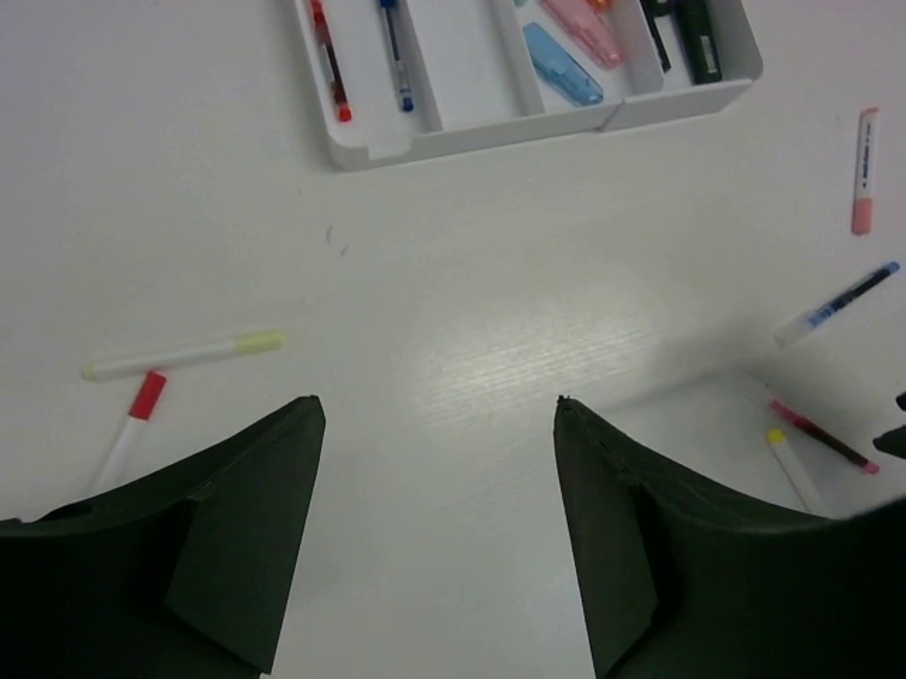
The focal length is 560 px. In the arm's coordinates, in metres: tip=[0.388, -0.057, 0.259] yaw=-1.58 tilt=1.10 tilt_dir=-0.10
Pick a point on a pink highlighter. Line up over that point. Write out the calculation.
Pink highlighter: at (589, 27)
Spot straight below the gripper: (387, 442)
Error right in the image ≈ 0.155 m
Error up in the image ≈ 0.334 m
Image right, in the arm's axes = (cos(yaw), sin(yaw)) = (cos(-1.58), sin(-1.58)) = (-0.009, -1.000)
Image up, in the arm's axes = (-sin(yaw), cos(yaw)) = (1.000, -0.009)
Move = error right · image right + error up · image up = 0.155 · (-0.009, -1.000) + 0.334 · (1.000, -0.009) = (0.333, -0.158) m
Target = tip + move = (0.388, -0.057) + (0.333, -0.158) = (0.721, -0.215) m
Distance to move = √(0.333² + (-0.158)²) = 0.369 m
Lined up before moving (within 0.02 m)? 0.369 ≥ 0.02, so no
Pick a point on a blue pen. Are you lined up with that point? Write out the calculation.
Blue pen: at (555, 64)
Spot straight below the gripper: (387, 442)
Error right in the image ≈ 0.124 m
Error up in the image ≈ 0.294 m
Image right, in the arm's axes = (cos(yaw), sin(yaw)) = (cos(-1.58), sin(-1.58)) = (-0.009, -1.000)
Image up, in the arm's axes = (-sin(yaw), cos(yaw)) = (1.000, -0.009)
Move = error right · image right + error up · image up = 0.124 · (-0.009, -1.000) + 0.294 · (1.000, -0.009) = (0.293, -0.127) m
Target = tip + move = (0.388, -0.057) + (0.293, -0.127) = (0.681, -0.184) m
Distance to move = √(0.293² + (-0.127)²) = 0.319 m
Lined up (within 0.02 m)? 0.319 ≥ 0.02, so no
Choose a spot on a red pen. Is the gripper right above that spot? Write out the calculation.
Red pen: at (344, 113)
Spot straight below the gripper: (387, 442)
Error right in the image ≈ -0.038 m
Error up in the image ≈ 0.239 m
Image right, in the arm's axes = (cos(yaw), sin(yaw)) = (cos(-1.58), sin(-1.58)) = (-0.009, -1.000)
Image up, in the arm's axes = (-sin(yaw), cos(yaw)) = (1.000, -0.009)
Move = error right · image right + error up · image up = -0.038 · (-0.009, -1.000) + 0.239 · (1.000, -0.009) = (0.239, 0.036) m
Target = tip + move = (0.388, -0.057) + (0.239, 0.036) = (0.627, -0.021) m
Distance to move = √(0.239² + 0.036²) = 0.242 m
Lined up (within 0.02 m)? 0.242 ≥ 0.02, so no
